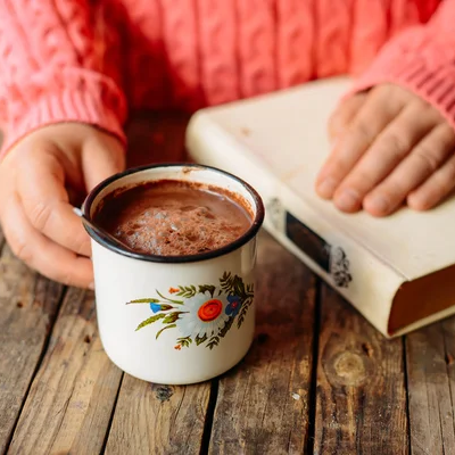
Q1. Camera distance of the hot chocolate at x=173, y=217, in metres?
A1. About 0.516 m.

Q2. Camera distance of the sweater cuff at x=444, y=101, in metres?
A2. About 0.628 m.

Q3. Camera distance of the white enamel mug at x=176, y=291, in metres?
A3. About 0.492 m.

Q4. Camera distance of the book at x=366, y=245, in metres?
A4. About 0.571 m.

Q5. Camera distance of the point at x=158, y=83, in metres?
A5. About 0.747 m.

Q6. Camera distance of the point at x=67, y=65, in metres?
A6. About 0.638 m.

